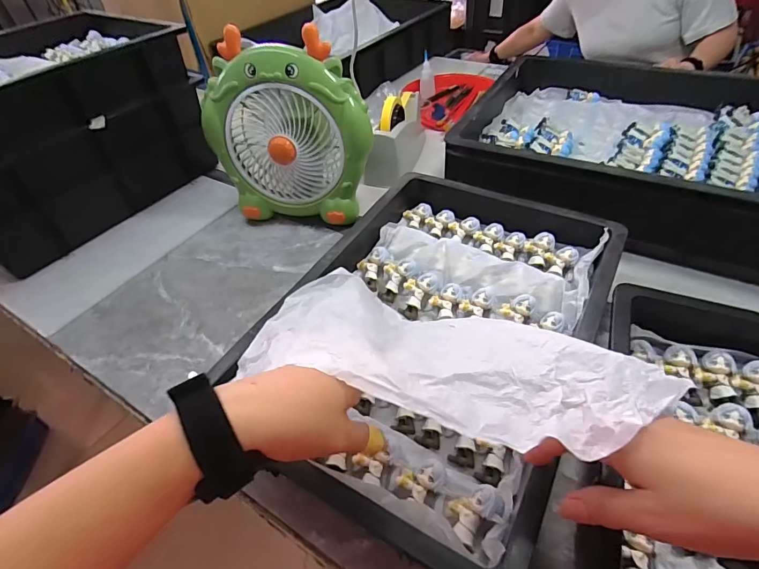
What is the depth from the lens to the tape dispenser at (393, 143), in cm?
79.6
